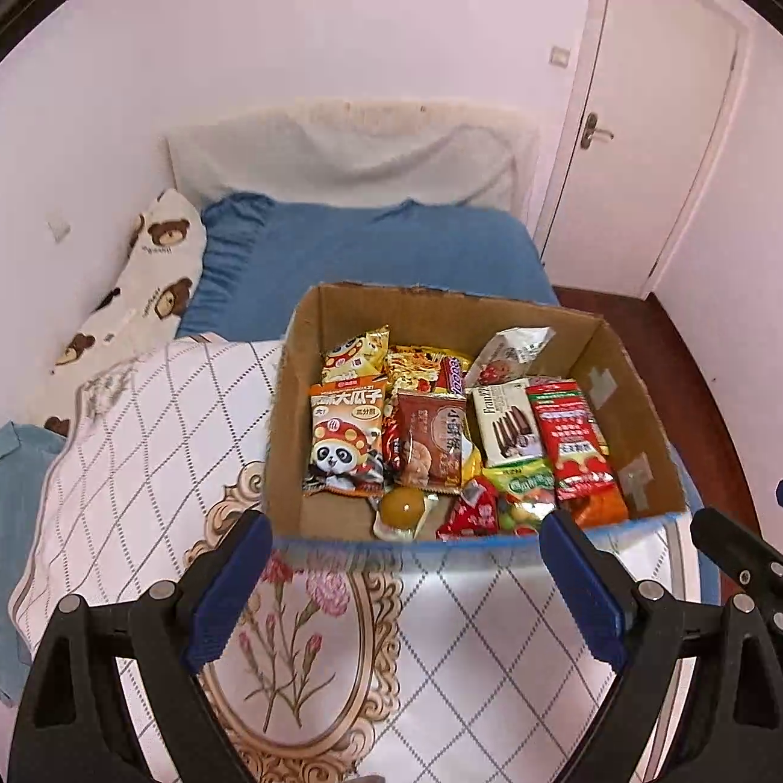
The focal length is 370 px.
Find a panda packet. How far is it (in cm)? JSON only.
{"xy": [346, 463], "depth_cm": 31.7}
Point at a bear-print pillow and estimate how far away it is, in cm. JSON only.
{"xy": [138, 316], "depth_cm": 89.4}
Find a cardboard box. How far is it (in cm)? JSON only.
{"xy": [586, 352], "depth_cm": 41.6}
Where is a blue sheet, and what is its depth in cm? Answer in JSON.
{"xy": [268, 249], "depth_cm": 115.9}
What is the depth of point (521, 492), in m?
0.314
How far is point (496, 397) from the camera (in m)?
0.389
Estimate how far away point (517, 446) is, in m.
0.354
